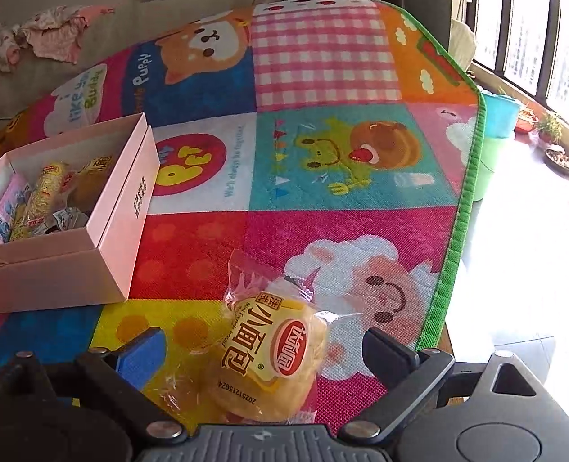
Point <500, 194> or point <449, 203>: which one is nearer the camera?
1. point <449, 203>
2. point <500, 194>
Answer: 1. point <449, 203>
I'm trying to tell which is farther from the camera, point <11, 46> or point <34, 308>.
1. point <34, 308>
2. point <11, 46>
Answer: 2. point <11, 46>
How far off is point <420, 313> from whoever took this picture?
1. 3.7 centimeters
2. 20.7 centimeters
3. 11.7 centimeters
4. 6.6 centimeters
Answer: 2. 20.7 centimeters
Is the camera more than 20 centimeters away from point <271, 408>?
1. No
2. Yes
Answer: 1. No
How much distance separates the camera from point <399, 331>?
1. 58.6 centimeters
2. 34.0 centimeters
3. 19.8 centimeters
4. 100.9 centimeters
Answer: 3. 19.8 centimeters
How far is point <449, 203> to point <420, 313>?
1. 19.4 centimeters
2. 13.6 centimeters
Answer: 2. 13.6 centimeters
How distant is point <500, 194> from point <399, 331>?
1. 97.6 centimeters
2. 196.3 centimeters
3. 278.4 centimeters
4. 138.5 centimeters
Answer: 4. 138.5 centimeters
Work out how far point <271, 408> is from point <34, 308>.
1. 4.8 centimeters
2. 20.6 centimeters
3. 9.9 centimeters
Answer: 2. 20.6 centimeters
